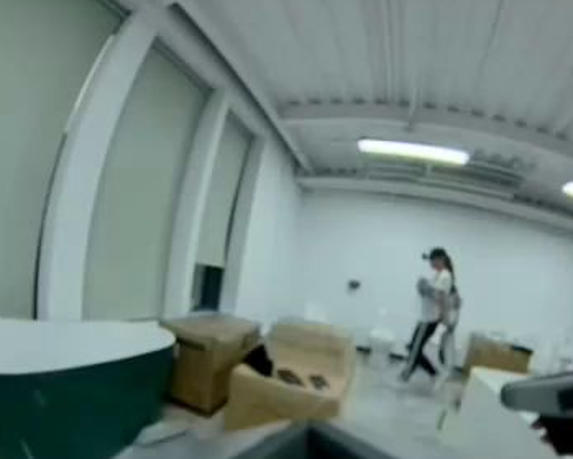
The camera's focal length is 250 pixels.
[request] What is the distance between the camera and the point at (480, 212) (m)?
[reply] 3.28 m
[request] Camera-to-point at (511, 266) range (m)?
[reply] 2.91 m
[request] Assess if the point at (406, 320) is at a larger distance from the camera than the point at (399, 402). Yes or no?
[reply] Yes
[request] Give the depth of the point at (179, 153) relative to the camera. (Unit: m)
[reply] 2.05 m
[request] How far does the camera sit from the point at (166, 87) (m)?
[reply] 1.83 m
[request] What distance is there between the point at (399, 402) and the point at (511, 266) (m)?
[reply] 2.84 m
